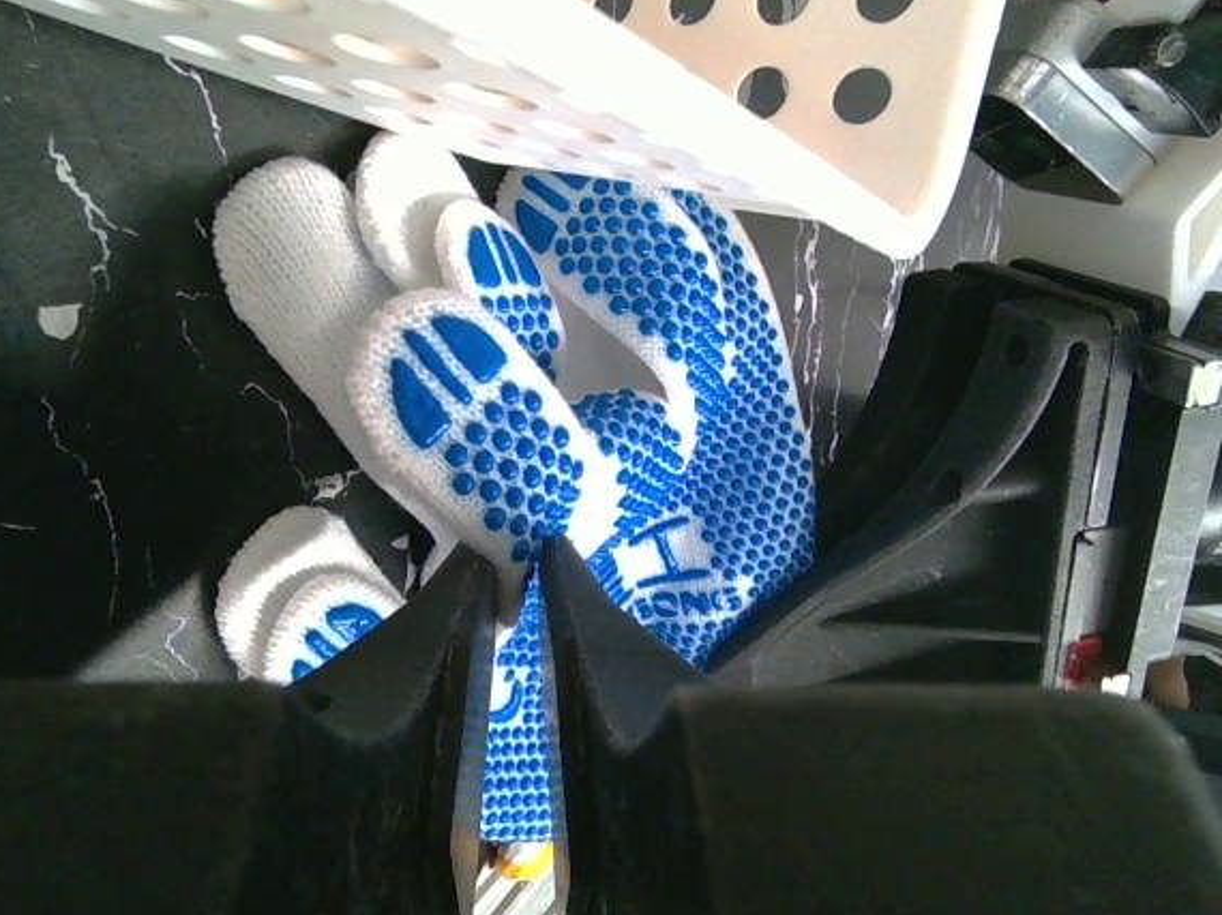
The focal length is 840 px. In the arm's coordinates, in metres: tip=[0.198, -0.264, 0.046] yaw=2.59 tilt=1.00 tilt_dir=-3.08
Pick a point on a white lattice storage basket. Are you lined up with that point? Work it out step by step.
White lattice storage basket: at (852, 31)
Where the gripper would land if it went straight down: (380, 498)
Offset right in the image: about 0.037 m
Offset up in the image: about 0.084 m
Image right, in the arm's axes = (cos(yaw), sin(yaw)) = (cos(2.59), sin(2.59)) = (-0.852, 0.524)
Image up, in the arm's axes = (-sin(yaw), cos(yaw)) = (-0.524, -0.852)
Move = offset right * image right + offset up * image up = 0.037 * (-0.852, 0.524) + 0.084 * (-0.524, -0.852) = (-0.076, -0.052) m
Goal = tip + move = (0.198, -0.264) + (-0.076, -0.052) = (0.122, -0.316) m
Distance to move = sqrt((-0.076)^2 + (-0.052)^2) = 0.092 m
Lined up (within 0.02 m)? 0.092 >= 0.02, so no
